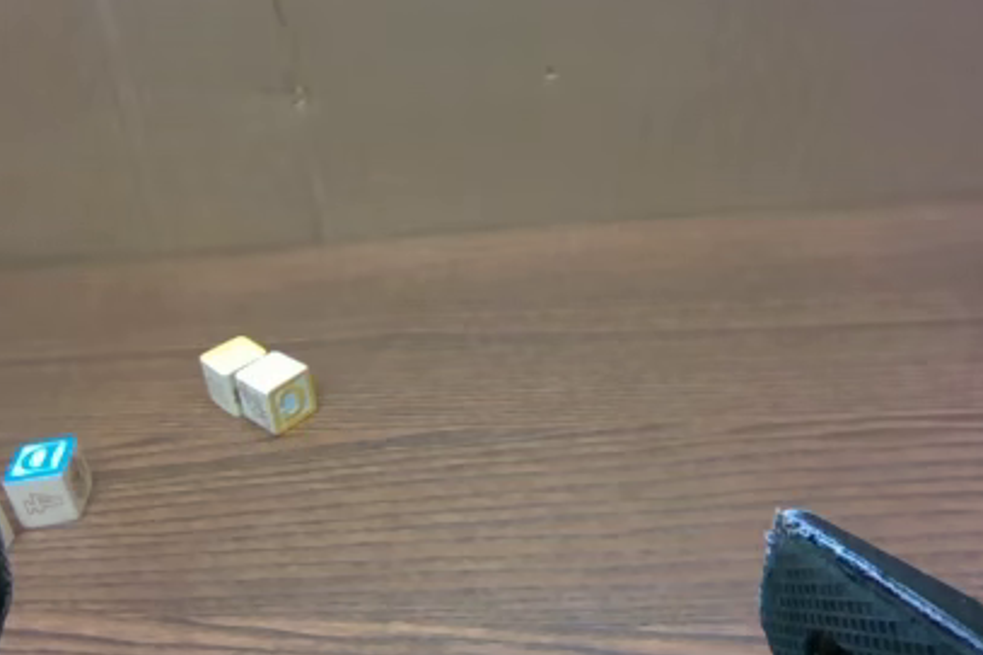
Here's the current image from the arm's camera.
hand lateral shift for the pale wooden block seen at x=276, y=390: Left 5.7 cm
the pale wooden block seen at x=276, y=390 distance along gripper axis: 28.4 cm
